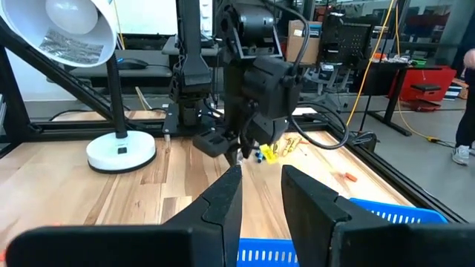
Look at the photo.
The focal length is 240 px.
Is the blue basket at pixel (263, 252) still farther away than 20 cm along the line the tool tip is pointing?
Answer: no
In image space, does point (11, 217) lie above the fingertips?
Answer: No.
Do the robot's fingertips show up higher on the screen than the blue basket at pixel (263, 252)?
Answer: Yes.
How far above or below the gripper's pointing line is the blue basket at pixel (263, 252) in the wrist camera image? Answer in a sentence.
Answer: That's 15.4 cm down, gripper frame.
